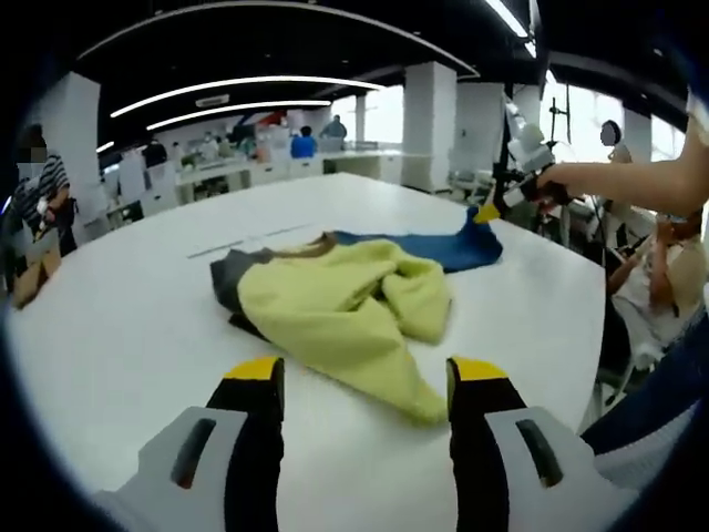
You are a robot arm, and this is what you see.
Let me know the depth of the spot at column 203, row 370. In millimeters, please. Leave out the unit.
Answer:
173
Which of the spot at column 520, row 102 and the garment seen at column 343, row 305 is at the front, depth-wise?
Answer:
garment seen at column 343, row 305
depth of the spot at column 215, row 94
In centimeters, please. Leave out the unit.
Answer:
392.4
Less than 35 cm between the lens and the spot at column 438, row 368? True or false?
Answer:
true
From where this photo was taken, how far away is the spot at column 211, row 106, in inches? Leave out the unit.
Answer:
165.9
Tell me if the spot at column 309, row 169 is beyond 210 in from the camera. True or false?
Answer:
false
